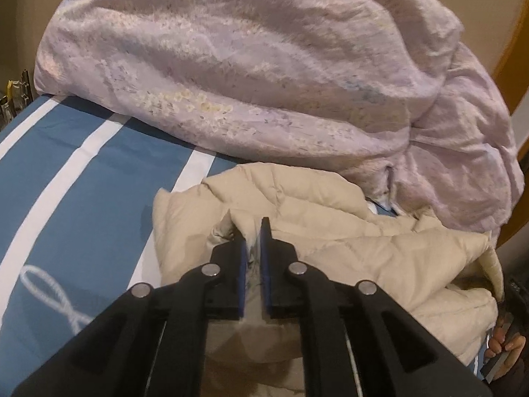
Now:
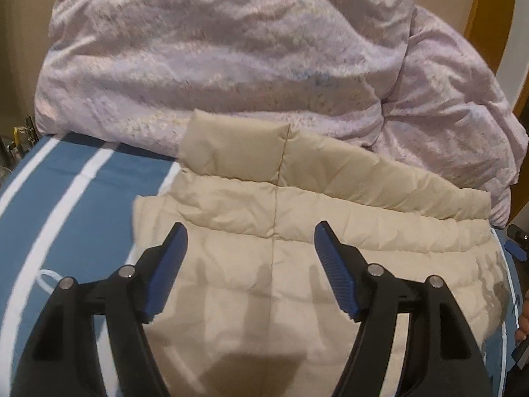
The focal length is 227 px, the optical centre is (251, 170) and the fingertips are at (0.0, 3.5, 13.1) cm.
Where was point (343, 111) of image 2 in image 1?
[378, 129]
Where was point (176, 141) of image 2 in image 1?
[202, 128]
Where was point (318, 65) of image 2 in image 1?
[371, 80]
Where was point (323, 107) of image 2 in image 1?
[361, 120]
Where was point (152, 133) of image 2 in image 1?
[175, 114]
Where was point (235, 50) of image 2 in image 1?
[289, 41]
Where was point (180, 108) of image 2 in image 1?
[213, 91]
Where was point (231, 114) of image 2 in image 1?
[269, 109]
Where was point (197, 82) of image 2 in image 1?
[240, 66]
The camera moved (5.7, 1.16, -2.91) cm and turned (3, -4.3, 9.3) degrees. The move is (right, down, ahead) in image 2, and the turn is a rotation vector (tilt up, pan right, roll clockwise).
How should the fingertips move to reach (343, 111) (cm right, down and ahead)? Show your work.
In image 1: (378, 129)
Lens distortion: too large to triangulate
Estimated depth ≈ 29.6 cm
Right of the camera ≈ 13.0 cm
Down from the camera ≈ -8.4 cm
Offset = (right, down, depth) - fingertips = (13.0, -8.4, 29.6) - (0.0, 3.5, 13.1) = (13.0, -11.9, 16.5) cm
Between the fingers? no
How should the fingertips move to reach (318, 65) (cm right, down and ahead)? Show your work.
In image 1: (371, 80)
Lens distortion: too large to triangulate
Estimated depth ≈ 25.1 cm
Right of the camera ≈ 8.3 cm
Down from the camera ≈ -13.0 cm
Offset = (right, down, depth) - fingertips = (8.3, -13.0, 25.1) - (0.0, 3.5, 13.1) = (8.3, -16.5, 12.0) cm
Between the fingers? no
